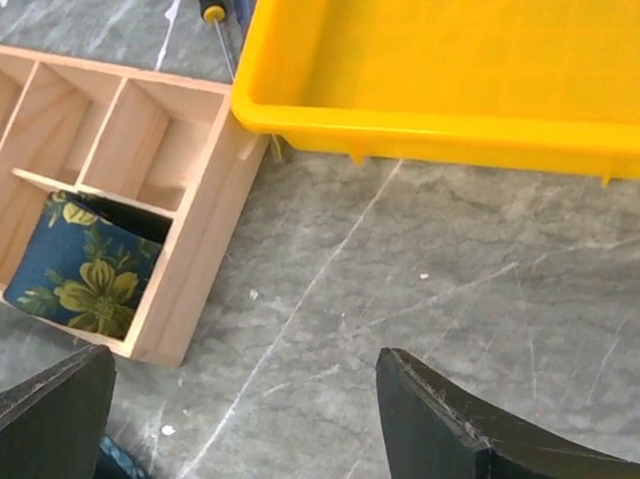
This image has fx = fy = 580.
1. The distance from the gripper fingertips to the yellow tray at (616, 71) is what? Answer in inches. Tell me briefly.
It measures 10.8 inches.
2. How far should I advance the hand so its fingertips are level with the screwdriver at (210, 18)? Answer in inches. Tell me briefly.
Roughly 12.4 inches ahead of the tips.
3. what depth is the wooden organizer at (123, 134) at
Answer in inches. Tell me briefly.
Maybe 14.2 inches.
4. The gripper must shift which way to line up with the screwdriver at (210, 18), left or right? Tell me briefly.
Left for the screwdriver at (210, 18).
5. From the jaws, how far left or right is the wooden organizer? Answer in inches. Tell me briefly.
3.3 inches to the left.
